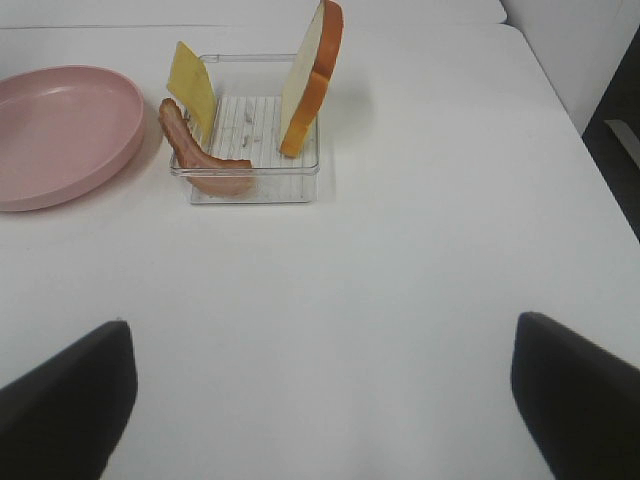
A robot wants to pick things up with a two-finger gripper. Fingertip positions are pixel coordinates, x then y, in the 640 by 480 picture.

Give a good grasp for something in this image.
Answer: [[226, 205], [253, 155]]

